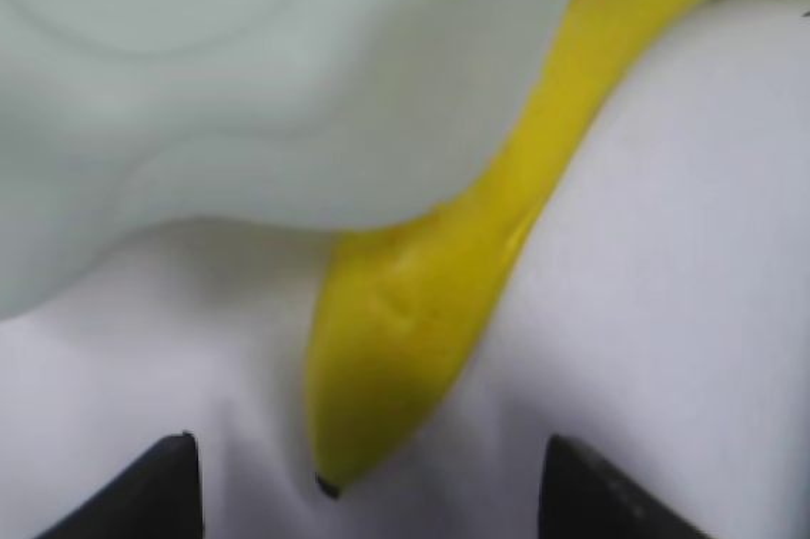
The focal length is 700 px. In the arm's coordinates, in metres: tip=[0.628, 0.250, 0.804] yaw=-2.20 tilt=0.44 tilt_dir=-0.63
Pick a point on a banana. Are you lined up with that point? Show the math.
Banana: at (408, 295)
Spot straight below the gripper: (366, 462)
Offset right in the picture: about 0.007 m
Offset up in the picture: about 0.032 m
Picture right, in the arm's axes = (cos(yaw), sin(yaw)) = (cos(-2.20), sin(-2.20)) = (-0.589, -0.808)
Picture up, in the arm's axes = (-sin(yaw), cos(yaw)) = (0.808, -0.589)
Move = offset right * picture right + offset up * picture up = 0.007 * (-0.589, -0.808) + 0.032 * (0.808, -0.589) = (0.022, -0.025) m
Target = tip + move = (0.628, 0.250) + (0.022, -0.025) = (0.650, 0.225) m
Distance to move = sqrt(0.022^2 + (-0.025)^2) = 0.033 m
Lined up (within 0.02 m)? 0.033 >= 0.02, so no
